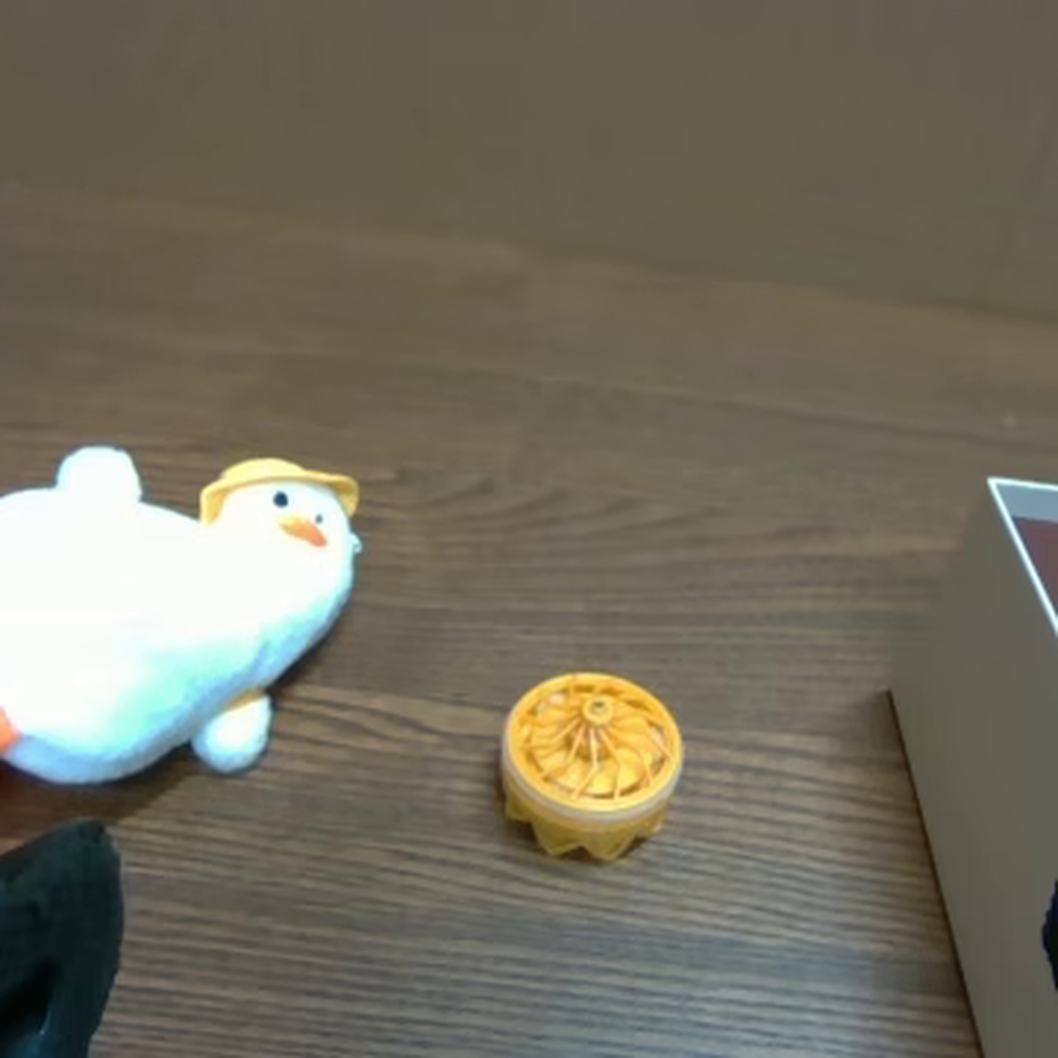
Of left or right, which half of the picture contains the duck?
[A] right
[B] left
B
Measured horizontally, which side edge of the photo is a longer distance from the duck: left or right?
[A] right
[B] left
A
